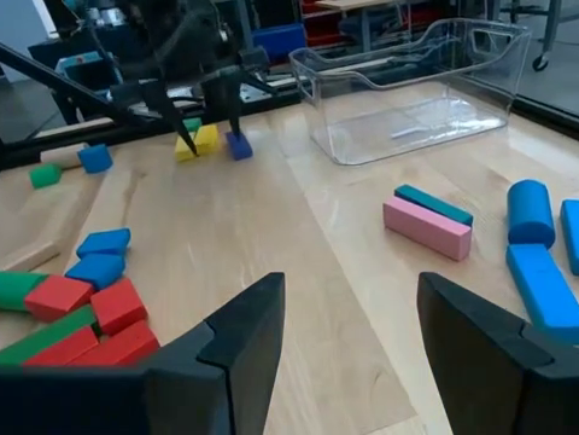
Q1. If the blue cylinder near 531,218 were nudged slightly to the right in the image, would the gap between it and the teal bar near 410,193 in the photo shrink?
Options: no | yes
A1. no

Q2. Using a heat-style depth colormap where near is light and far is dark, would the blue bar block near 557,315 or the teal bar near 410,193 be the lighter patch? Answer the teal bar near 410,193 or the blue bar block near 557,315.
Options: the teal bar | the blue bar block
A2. the blue bar block

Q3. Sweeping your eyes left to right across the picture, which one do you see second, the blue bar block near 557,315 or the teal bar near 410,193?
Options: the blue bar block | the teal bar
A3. the blue bar block

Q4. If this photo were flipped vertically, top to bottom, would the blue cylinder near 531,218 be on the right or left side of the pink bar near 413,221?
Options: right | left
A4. right

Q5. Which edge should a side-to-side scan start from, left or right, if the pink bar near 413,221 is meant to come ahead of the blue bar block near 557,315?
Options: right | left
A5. left

